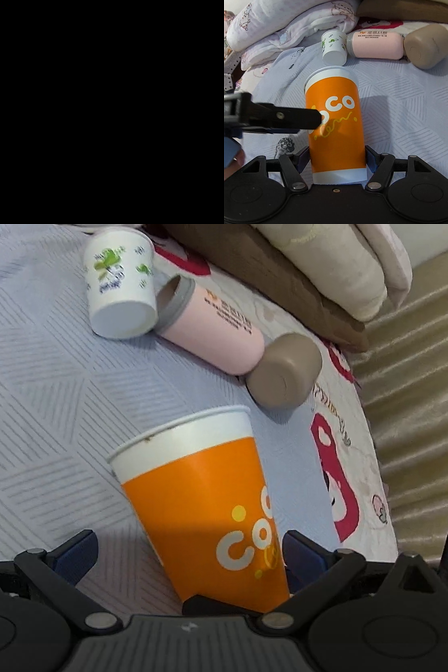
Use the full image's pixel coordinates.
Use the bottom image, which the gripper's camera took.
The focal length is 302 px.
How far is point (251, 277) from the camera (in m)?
0.48
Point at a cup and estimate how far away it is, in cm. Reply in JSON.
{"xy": [204, 504], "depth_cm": 13.4}
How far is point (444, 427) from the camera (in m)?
0.70
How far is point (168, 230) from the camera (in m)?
0.39
